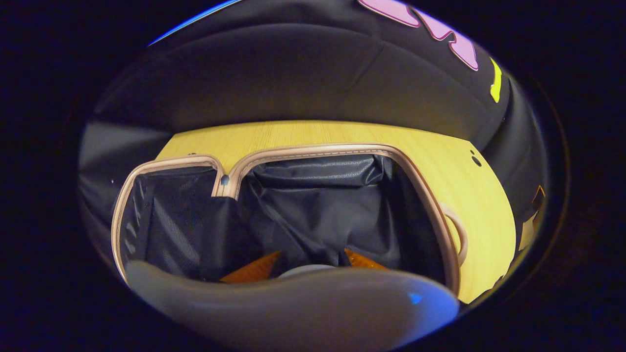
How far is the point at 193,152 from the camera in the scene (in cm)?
28.3

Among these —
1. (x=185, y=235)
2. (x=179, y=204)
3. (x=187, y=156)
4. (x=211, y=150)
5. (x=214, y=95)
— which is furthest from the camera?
(x=211, y=150)

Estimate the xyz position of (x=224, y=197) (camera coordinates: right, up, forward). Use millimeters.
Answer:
(-93, -26, 146)

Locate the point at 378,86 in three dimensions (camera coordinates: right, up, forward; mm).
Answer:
(124, 195, 234)

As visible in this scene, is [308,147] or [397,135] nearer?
[308,147]

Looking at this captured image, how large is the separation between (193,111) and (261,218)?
302 mm

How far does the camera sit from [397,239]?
163 mm

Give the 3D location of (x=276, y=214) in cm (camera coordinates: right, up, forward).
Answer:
(-4.6, -5.5, 18.7)

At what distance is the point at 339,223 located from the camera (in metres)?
0.182

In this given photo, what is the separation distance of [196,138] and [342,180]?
37.3cm

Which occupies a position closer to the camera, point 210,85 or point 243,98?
point 210,85

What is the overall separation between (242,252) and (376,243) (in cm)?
15.5

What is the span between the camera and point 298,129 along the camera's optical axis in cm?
33.7

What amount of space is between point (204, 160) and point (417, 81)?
41.3 centimetres

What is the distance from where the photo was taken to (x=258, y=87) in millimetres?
224

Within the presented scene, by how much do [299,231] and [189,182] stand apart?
0.178m

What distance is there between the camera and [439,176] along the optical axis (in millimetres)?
285

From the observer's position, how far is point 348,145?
18.9 centimetres

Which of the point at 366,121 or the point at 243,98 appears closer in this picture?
the point at 243,98

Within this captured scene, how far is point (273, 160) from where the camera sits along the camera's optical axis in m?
0.185

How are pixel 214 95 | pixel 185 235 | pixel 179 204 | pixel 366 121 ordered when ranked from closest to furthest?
pixel 185 235 < pixel 179 204 < pixel 214 95 < pixel 366 121

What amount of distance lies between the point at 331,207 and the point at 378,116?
27.8 cm

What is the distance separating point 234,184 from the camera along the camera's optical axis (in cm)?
16.2
